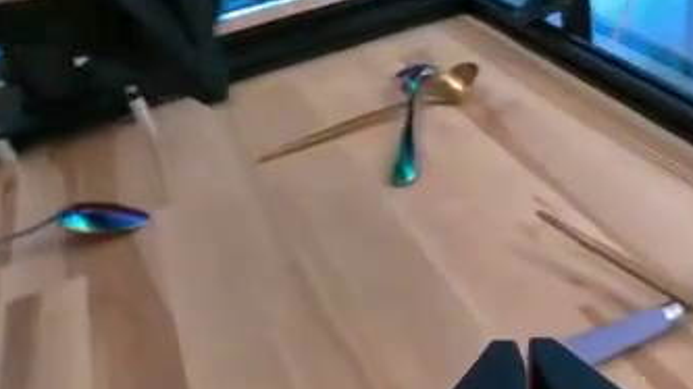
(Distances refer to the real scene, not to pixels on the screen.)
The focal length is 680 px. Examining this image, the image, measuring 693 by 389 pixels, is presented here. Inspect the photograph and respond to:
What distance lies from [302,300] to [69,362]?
12.0cm

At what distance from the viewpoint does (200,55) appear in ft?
0.97

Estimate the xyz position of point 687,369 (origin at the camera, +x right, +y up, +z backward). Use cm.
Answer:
(14.4, -7.3, -26.3)

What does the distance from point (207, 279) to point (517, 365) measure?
322 mm

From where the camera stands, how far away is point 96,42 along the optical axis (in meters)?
0.32

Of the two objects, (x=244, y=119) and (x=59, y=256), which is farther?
(x=244, y=119)

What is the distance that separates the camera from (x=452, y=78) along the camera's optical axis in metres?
0.52

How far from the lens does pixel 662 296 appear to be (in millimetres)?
300

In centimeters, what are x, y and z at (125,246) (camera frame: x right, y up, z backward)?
(-13.3, -3.3, -44.2)

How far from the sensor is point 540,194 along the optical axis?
1.278ft

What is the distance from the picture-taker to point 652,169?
38.6 cm

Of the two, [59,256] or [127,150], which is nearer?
[59,256]

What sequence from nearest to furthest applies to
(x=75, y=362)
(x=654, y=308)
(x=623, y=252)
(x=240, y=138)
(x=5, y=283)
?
1. (x=654, y=308)
2. (x=623, y=252)
3. (x=75, y=362)
4. (x=5, y=283)
5. (x=240, y=138)

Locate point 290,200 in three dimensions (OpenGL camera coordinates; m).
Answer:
(-0.034, -0.005, -0.445)

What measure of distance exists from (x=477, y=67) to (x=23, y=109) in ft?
1.21

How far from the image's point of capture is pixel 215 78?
0.29 metres

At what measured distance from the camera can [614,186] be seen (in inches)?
15.00

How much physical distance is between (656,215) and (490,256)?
9.6 cm

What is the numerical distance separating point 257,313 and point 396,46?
1.134 feet

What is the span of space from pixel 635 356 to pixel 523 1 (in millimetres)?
405

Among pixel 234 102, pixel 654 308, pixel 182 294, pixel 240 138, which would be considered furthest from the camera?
pixel 234 102

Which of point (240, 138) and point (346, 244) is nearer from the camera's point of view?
point (346, 244)

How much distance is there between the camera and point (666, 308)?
0.933 ft
